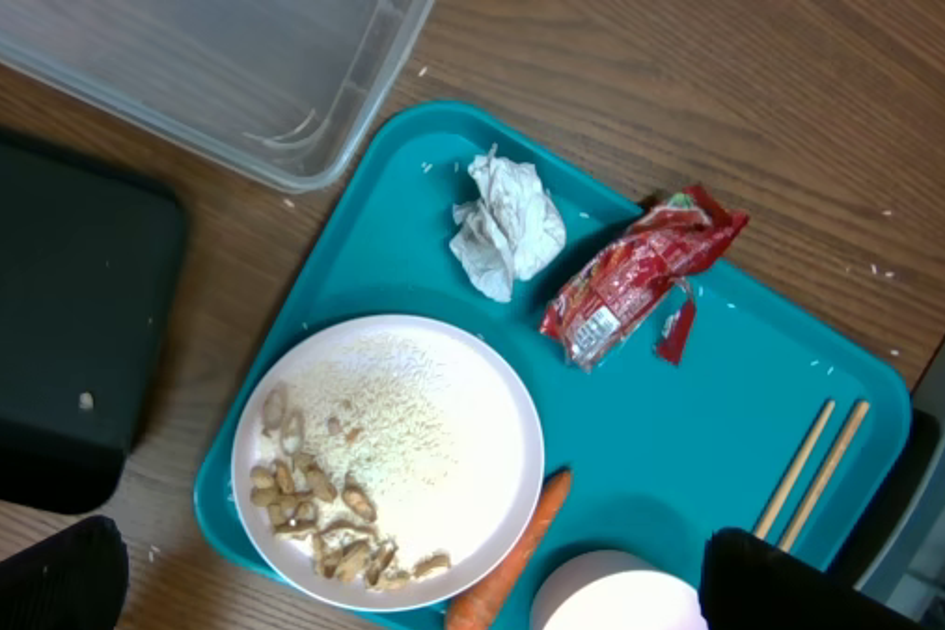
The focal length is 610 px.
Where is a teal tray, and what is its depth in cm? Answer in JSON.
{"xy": [671, 437], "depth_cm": 40.1}
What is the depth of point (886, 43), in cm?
37.9
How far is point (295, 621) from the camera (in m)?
0.391
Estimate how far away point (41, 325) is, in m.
0.338
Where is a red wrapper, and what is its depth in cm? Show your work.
Position in the image: (677, 241)
Edges: (593, 366), (703, 191)
Size in pixels = √((703 - 593)² + (366 - 191)²) = 207 px
Actual size ≈ 11.9 cm
Depth = focal length × actual size / size in pixels = 610 × 11.9 / 207 = 35.1 cm
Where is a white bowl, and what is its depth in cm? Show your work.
Position in the image: (485, 384)
Edges: (232, 463), (543, 463)
Size in pixels = 543 - 232 = 311 px
Actual size ≈ 18.6 cm
Depth = focal length × actual size / size in pixels = 610 × 18.6 / 311 = 36.5 cm
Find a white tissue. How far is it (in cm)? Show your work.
Position in the image: (511, 239)
Edges: (459, 260), (540, 183)
Size in pixels = √((540 - 459)² + (260 - 183)²) = 112 px
Actual size ≈ 6.1 cm
Depth = focal length × actual size / size in pixels = 610 × 6.1 / 112 = 33.2 cm
